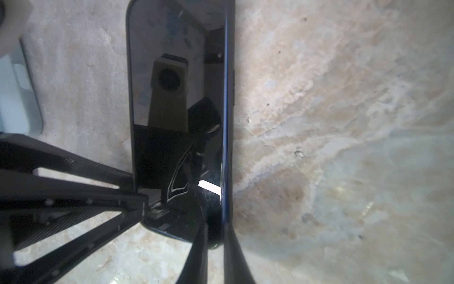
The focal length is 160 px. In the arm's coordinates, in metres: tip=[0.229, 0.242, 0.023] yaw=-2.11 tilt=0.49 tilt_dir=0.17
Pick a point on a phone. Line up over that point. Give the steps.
Phone: at (178, 33)
Where the gripper would land: (216, 226)
Gap right in the picture: about -0.024 m
Gap up in the picture: about 0.113 m
Picture right, in the arm's axes = (cos(yaw), sin(yaw)) = (cos(-2.11), sin(-2.11)) = (-0.513, -0.858)
Picture up, in the arm's axes = (-sin(yaw), cos(yaw)) = (0.858, -0.513)
Move = gap right * picture right + gap up * picture up = -0.024 * (-0.513, -0.858) + 0.113 * (0.858, -0.513) = (0.109, -0.037) m
New position = tip + move = (0.229, 0.242) + (0.109, -0.037) = (0.338, 0.205) m
Distance to move = sqrt(0.109^2 + (-0.037)^2) = 0.115 m
Lined up already (within 0.02 m)? 0.115 >= 0.02, so no
